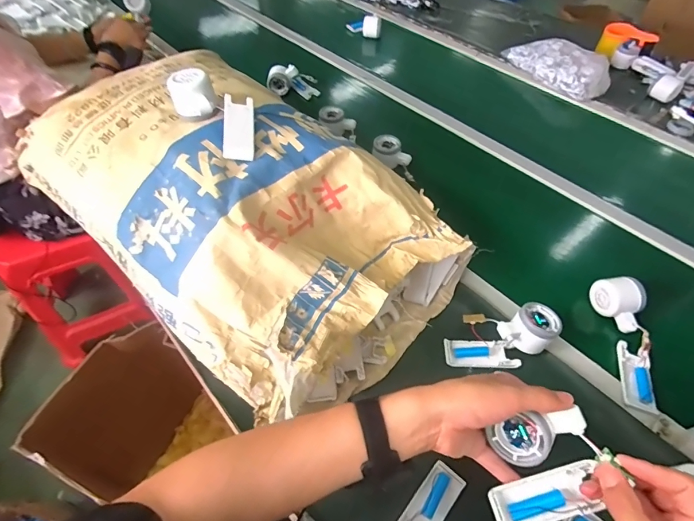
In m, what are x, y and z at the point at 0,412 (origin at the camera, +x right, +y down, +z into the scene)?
(-1.263, 0.552, 1.435)

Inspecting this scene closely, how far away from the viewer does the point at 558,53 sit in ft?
3.63

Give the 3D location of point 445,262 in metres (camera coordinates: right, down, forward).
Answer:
(0.159, 0.003, 0.632)

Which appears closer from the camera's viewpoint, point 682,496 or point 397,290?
point 682,496

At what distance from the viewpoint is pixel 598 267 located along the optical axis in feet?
2.98

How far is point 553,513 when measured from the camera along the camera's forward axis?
35.8cm

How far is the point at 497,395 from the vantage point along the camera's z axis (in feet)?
1.13

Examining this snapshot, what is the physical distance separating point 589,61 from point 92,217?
1.25 metres

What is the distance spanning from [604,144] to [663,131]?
125 mm

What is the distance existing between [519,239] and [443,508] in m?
0.67

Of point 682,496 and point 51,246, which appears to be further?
point 51,246

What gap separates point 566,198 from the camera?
887 mm

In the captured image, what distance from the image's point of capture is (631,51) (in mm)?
1168

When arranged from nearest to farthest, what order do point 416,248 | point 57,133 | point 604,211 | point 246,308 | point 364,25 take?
point 246,308, point 416,248, point 57,133, point 604,211, point 364,25

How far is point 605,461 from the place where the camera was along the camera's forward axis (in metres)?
0.35

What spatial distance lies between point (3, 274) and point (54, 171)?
2.642ft

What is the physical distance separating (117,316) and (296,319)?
1236 millimetres

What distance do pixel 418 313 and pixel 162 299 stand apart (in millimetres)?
378

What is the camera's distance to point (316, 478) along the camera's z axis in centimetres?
33.3

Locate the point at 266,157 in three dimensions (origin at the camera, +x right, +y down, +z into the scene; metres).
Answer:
(-0.108, -0.139, 0.527)

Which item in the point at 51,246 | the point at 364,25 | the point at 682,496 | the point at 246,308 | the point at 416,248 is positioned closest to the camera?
the point at 682,496

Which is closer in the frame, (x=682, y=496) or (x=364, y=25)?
(x=682, y=496)

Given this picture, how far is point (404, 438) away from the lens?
335 millimetres
